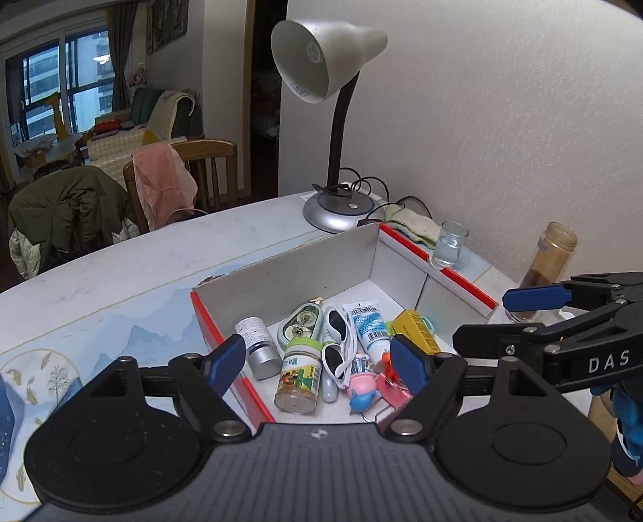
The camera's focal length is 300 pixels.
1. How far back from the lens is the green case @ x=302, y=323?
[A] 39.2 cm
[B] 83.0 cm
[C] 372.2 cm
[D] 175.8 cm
[A] 39.2 cm
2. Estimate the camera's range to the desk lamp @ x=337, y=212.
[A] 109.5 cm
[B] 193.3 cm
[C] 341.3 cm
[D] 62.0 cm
[D] 62.0 cm
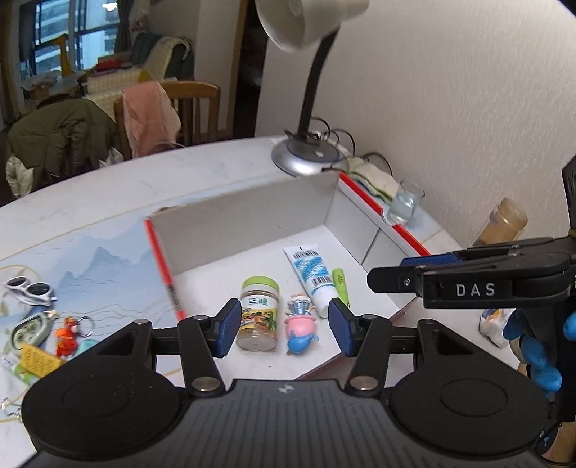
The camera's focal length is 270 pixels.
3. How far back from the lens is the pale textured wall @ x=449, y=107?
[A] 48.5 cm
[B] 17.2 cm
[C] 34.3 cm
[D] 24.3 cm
[A] 48.5 cm
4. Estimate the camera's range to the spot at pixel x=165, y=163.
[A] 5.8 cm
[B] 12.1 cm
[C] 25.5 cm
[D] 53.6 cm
[D] 53.6 cm
